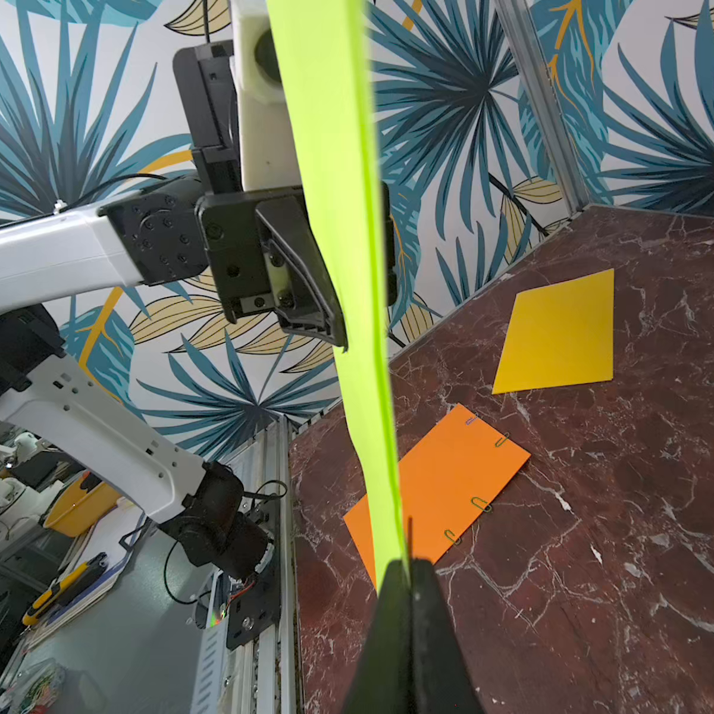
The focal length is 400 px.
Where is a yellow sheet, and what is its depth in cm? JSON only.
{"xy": [561, 340], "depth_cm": 54.2}
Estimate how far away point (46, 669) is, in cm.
60.3
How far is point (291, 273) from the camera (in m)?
0.204
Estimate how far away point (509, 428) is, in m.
0.483
